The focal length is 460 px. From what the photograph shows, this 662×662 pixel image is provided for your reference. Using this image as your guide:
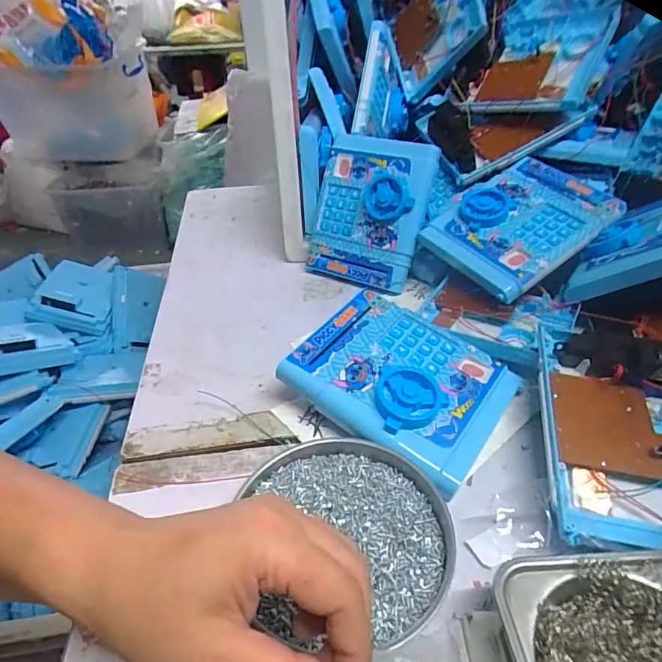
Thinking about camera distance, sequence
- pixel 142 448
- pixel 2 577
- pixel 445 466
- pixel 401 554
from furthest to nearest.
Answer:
pixel 142 448, pixel 445 466, pixel 401 554, pixel 2 577

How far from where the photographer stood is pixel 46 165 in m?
2.156

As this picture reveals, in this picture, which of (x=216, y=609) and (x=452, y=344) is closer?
(x=216, y=609)

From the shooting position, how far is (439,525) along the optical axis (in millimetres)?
295

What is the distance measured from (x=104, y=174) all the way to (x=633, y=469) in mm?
2381

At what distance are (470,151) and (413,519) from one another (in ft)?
1.405

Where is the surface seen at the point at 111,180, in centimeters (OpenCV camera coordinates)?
(-104.6, -71.8, 219.8)

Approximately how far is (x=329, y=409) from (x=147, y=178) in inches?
84.24

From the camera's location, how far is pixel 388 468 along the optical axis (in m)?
0.329

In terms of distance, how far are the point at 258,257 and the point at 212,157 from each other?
1610 mm

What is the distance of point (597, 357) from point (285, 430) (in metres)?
0.244

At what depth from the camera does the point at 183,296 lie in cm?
54.5

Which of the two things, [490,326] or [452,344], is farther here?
[490,326]

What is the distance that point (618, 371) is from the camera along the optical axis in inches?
13.07

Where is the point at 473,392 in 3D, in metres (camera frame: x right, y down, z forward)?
(0.112, 0.048, 0.364)

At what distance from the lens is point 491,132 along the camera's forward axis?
541 millimetres

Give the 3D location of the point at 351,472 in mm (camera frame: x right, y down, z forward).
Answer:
(15, 101, 330)

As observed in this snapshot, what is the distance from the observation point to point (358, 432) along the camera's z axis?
0.339m

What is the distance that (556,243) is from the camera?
1.473ft

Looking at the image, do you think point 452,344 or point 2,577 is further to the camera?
point 452,344

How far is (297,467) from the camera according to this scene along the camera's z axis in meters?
0.331

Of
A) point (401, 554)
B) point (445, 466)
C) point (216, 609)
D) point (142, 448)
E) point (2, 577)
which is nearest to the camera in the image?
point (216, 609)

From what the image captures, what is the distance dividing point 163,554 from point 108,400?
0.611m
